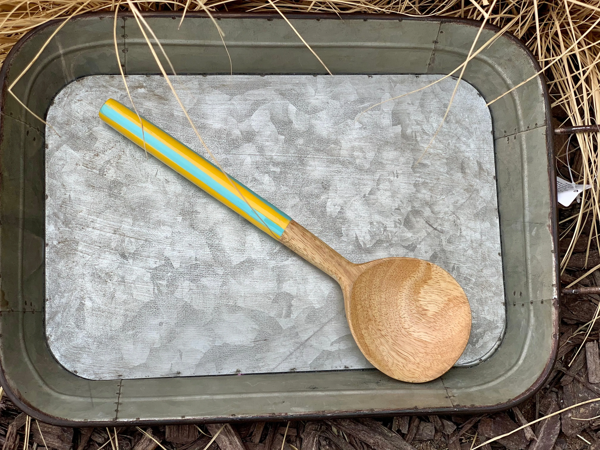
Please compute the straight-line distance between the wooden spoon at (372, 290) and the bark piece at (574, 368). 18.7 cm.
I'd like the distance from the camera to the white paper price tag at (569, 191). 49.2 cm.
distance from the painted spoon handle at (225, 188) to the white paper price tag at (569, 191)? 27.6 cm.
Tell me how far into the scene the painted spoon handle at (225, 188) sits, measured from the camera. 44.7 cm.
